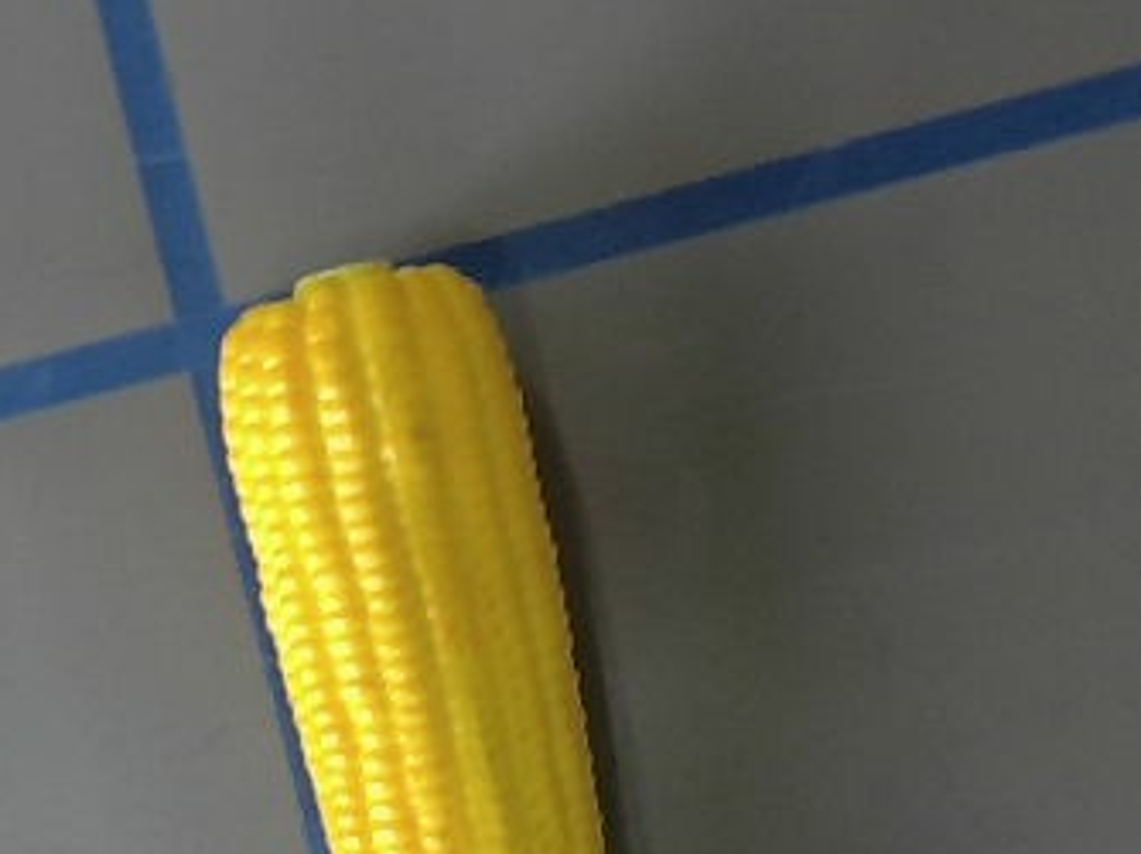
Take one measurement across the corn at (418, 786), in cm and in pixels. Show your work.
Physical size ≈ 4.8 cm
Opposite edges: (317, 809), (584, 750)
Size in pixels = √((584 - 317)² + (809 - 750)²) = 273 px
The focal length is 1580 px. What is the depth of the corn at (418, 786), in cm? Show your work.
Distance = focal length · physical size / size in pixels = 1580 · 4.8 / 273 = 27.8 cm
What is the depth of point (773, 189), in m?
0.297
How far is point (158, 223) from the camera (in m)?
0.302
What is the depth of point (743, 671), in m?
0.305
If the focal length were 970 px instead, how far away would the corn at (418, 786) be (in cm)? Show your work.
Distance = focal length · physical size / size in pixels = 970 · 4.8 / 273 = 17.1 cm
